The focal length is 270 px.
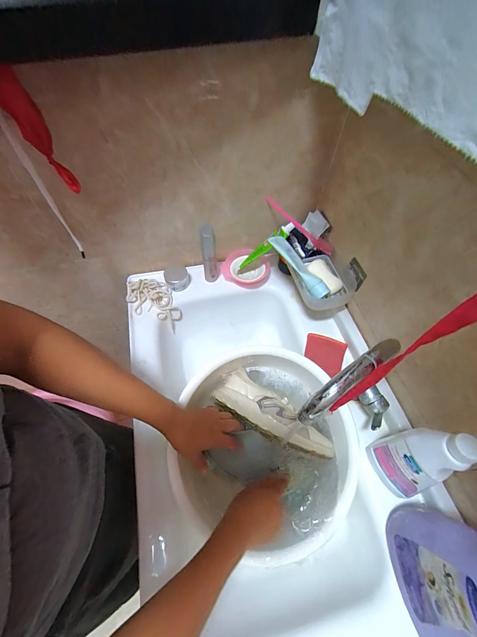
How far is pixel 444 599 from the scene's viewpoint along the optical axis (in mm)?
313

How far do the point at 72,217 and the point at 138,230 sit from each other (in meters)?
0.124

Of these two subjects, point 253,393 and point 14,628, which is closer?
point 14,628

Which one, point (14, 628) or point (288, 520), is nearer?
point (14, 628)

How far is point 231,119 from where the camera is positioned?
0.476 metres

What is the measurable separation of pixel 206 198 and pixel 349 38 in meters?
0.332

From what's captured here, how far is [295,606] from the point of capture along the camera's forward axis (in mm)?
422

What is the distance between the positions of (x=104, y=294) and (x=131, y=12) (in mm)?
563

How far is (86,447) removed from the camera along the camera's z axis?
0.374m

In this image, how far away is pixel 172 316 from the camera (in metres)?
0.675

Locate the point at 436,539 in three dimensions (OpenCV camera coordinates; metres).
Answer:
(0.250, 0.279, 0.341)

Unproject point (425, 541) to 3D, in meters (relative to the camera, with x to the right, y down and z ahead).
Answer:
(0.244, 0.290, 0.352)

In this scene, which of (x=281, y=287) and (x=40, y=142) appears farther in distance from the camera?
(x=281, y=287)

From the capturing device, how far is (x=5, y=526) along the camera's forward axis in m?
0.213

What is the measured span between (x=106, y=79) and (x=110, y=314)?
1.957 feet

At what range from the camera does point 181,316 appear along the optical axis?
2.288 feet

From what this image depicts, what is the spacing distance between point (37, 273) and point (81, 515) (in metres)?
0.541

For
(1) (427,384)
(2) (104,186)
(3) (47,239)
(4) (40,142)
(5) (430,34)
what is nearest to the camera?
(5) (430,34)

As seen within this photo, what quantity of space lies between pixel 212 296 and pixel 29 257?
0.411 m

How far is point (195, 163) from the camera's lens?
516 millimetres

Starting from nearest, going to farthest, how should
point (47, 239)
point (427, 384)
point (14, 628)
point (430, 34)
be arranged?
point (430, 34), point (14, 628), point (427, 384), point (47, 239)

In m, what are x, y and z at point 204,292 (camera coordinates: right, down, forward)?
(-0.088, -0.066, 0.693)

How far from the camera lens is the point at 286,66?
41.6cm
